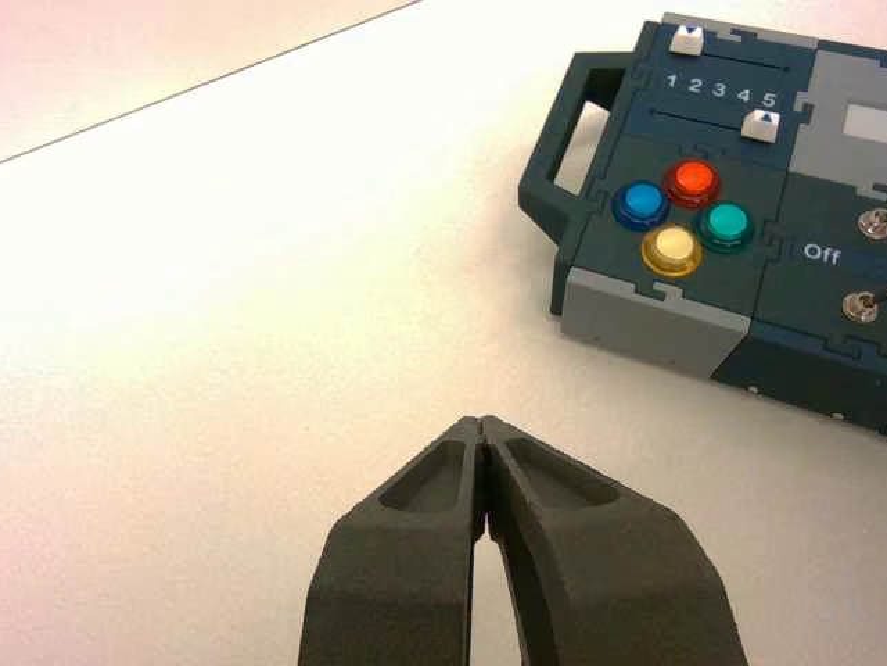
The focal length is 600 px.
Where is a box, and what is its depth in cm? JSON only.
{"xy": [825, 276], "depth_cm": 32.7}
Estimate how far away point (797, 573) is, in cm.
35.1
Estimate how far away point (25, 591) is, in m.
0.40
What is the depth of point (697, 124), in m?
0.38
